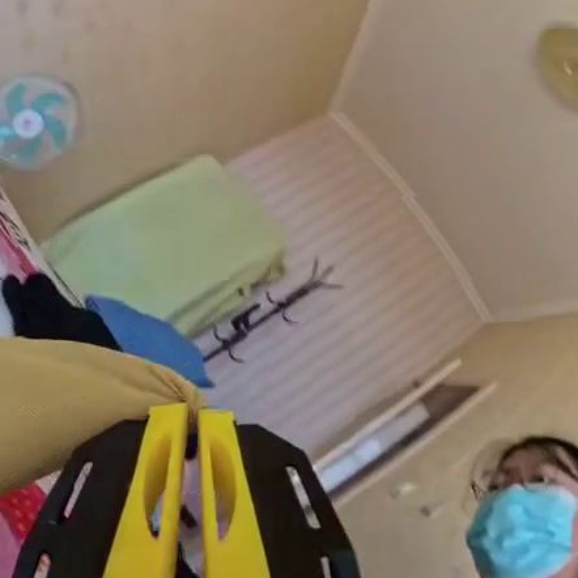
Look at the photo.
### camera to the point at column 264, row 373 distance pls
2561 millimeters

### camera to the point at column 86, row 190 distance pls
1959 millimeters

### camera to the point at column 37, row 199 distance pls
1680 millimeters

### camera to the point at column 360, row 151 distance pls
3220 millimeters

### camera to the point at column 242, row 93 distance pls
2313 millimeters

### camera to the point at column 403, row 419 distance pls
2536 millimeters

